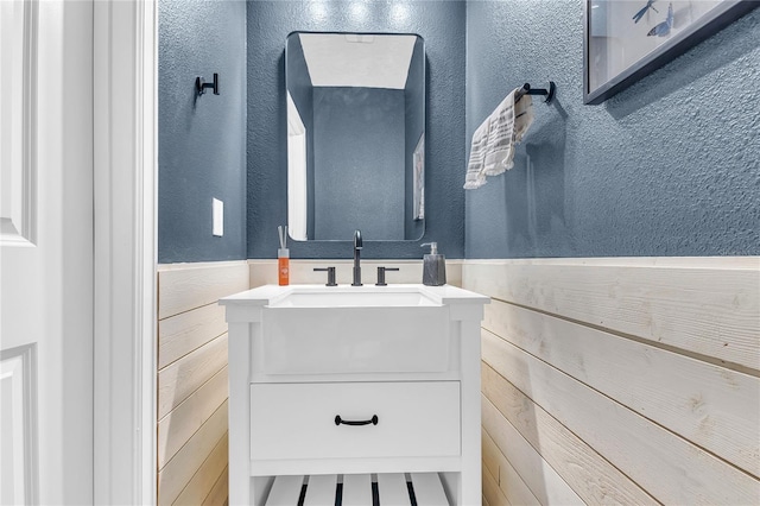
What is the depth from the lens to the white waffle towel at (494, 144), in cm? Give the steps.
Edges: (520, 87), (475, 189)
Real size across the line of sight ≈ 30.3 cm
Size in pixels = √((520 - 475)² + (189 - 87)²) = 111 px
Focal length ≈ 420 px
Depth = focal length · real size / size in pixels = 420 · 30.3 / 111 = 114.6 cm
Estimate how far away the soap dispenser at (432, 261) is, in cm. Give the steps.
Edges: (433, 241), (434, 286)
Real size across the line of sight ≈ 17.1 cm
Size in pixels = √((434 - 433)² + (286 - 241)²) = 45 px
Depth = focal length · real size / size in pixels = 420 · 17.1 / 45 = 159.6 cm
